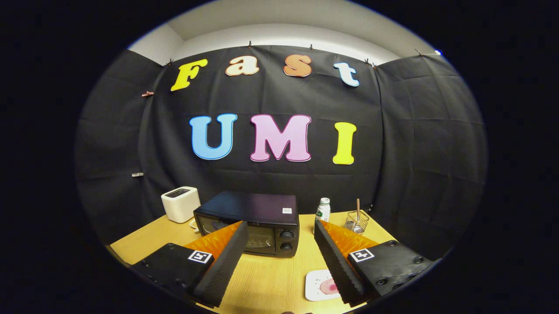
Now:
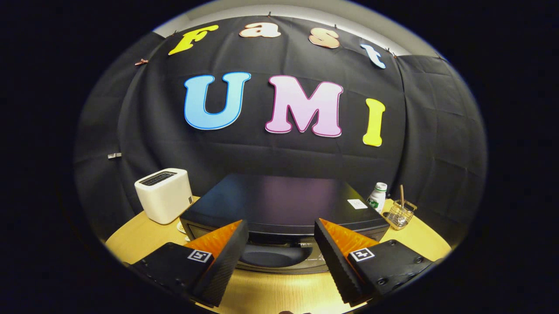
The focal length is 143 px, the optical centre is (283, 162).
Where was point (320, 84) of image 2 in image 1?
[291, 118]
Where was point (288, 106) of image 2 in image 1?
[266, 140]
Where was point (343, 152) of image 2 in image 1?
[314, 172]
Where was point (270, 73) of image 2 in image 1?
[251, 113]
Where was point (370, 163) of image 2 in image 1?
[342, 180]
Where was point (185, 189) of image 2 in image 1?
[196, 200]
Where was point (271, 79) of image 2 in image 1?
[252, 119]
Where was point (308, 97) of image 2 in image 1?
[281, 131]
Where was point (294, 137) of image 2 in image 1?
[272, 163]
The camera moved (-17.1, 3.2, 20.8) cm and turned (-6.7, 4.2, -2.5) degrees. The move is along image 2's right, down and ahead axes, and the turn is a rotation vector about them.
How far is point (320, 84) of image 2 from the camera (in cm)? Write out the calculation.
In image 1: (291, 118)
Lens distortion: too large to triangulate
Depth by eye ≈ 57.6 cm
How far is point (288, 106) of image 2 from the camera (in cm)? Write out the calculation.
In image 1: (266, 140)
Lens distortion: too large to triangulate
Depth by eye ≈ 58.5 cm
